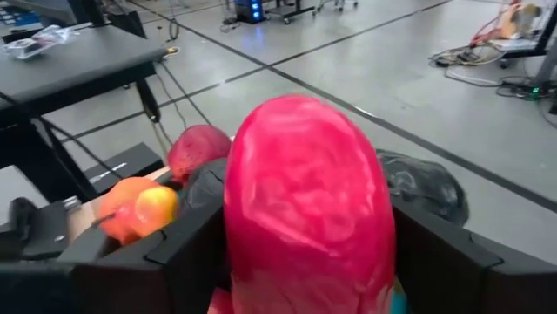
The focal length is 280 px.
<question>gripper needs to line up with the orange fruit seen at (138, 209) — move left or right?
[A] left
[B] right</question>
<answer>[A]</answer>
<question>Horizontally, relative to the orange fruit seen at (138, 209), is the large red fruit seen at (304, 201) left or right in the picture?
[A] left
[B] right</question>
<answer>[B]</answer>
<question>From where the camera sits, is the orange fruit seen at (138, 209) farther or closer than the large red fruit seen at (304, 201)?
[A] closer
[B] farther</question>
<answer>[B]</answer>
